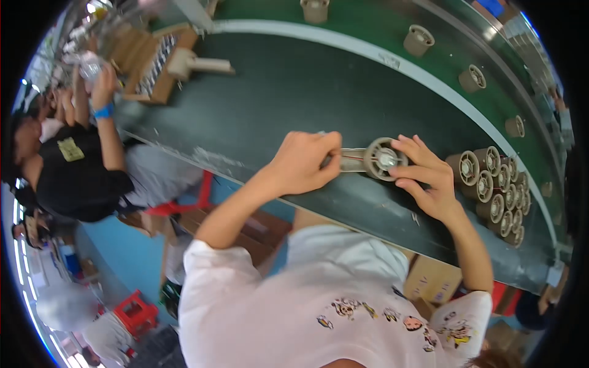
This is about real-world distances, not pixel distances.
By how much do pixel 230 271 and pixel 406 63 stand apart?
1.619 ft

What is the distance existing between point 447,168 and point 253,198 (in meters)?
0.260

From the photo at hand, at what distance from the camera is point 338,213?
0.957ft

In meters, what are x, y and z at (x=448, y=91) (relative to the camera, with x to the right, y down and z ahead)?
(0.335, -0.212, 0.251)

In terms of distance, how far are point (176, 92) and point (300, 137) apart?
0.324 meters

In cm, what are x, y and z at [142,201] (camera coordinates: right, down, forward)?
(-55.2, 3.8, 53.9)

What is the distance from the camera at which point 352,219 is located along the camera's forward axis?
0.948ft

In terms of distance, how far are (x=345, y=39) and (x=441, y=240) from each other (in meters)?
0.428

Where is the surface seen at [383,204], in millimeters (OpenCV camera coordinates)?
(149, 21, 278)

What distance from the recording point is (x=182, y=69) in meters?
0.274

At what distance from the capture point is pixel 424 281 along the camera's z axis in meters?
0.561

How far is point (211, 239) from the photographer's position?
11.52 inches

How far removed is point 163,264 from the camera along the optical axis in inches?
20.84

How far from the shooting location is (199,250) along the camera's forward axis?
29.0 cm

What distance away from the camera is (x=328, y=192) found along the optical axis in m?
0.292

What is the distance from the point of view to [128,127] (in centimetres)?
34.4
